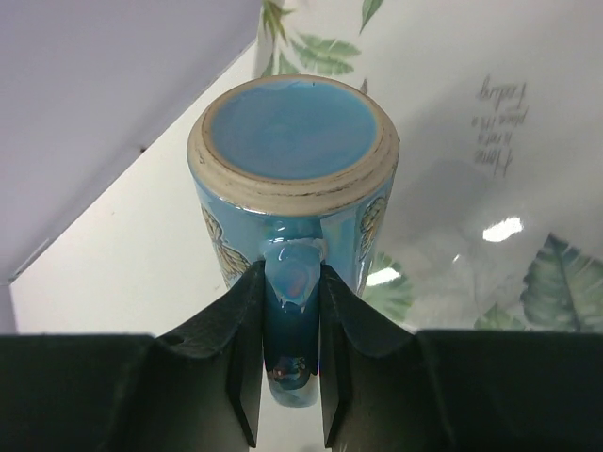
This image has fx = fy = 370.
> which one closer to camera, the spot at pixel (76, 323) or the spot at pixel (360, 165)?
It looks like the spot at pixel (360, 165) is nearer.
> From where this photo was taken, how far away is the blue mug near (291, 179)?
12.9 centimetres or so.
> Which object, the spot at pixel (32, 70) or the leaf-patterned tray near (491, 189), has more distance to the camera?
Probably the spot at pixel (32, 70).
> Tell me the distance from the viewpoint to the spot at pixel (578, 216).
I'd estimate 20.8 centimetres.
